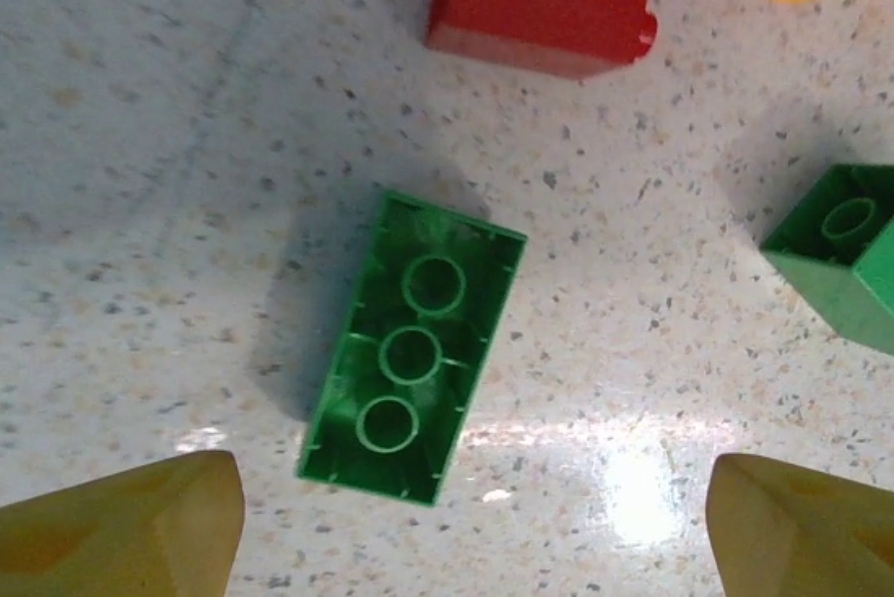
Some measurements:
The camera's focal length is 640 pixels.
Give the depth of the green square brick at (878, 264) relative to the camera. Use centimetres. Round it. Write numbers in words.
fourteen centimetres
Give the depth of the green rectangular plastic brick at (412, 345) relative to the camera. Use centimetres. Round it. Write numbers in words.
fourteen centimetres
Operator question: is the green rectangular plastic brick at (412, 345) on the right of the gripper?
no
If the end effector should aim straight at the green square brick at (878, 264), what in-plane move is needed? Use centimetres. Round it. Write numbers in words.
right: nine centimetres, up: one centimetre
